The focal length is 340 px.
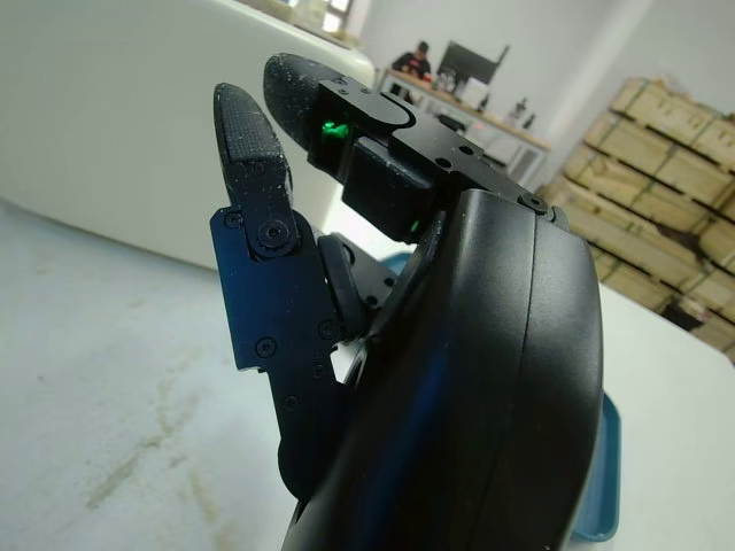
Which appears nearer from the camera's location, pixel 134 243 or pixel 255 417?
pixel 255 417

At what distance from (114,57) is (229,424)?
0.137 meters

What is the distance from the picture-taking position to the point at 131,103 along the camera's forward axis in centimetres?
13.1

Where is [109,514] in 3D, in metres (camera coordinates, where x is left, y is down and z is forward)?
(0.066, 0.066, 0.091)

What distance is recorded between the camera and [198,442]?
0.370 ft

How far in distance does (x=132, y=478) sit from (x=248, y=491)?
3.4 centimetres

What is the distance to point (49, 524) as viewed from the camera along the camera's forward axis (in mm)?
84

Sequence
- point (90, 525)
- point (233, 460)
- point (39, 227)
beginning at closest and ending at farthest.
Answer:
point (90, 525) < point (233, 460) < point (39, 227)

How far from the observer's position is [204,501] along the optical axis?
101 mm

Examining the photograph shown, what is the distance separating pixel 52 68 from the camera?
0.399 ft

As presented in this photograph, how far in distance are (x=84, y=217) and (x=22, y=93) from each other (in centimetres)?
5.3

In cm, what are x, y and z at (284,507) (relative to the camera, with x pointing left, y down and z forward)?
(2.3, 7.5, 10.8)

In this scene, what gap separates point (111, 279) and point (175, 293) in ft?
0.084

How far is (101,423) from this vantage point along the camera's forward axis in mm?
106

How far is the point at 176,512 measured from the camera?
0.097 metres

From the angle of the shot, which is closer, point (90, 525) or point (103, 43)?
point (90, 525)

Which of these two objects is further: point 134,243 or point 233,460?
point 134,243

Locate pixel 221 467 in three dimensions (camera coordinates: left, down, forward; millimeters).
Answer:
(43, 63, 110)

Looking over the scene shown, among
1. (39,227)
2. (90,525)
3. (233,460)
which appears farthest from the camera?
(39,227)

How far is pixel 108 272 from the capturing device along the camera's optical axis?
152 mm

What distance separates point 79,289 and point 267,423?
0.094m

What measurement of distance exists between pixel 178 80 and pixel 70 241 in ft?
0.302

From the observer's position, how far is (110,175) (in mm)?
146
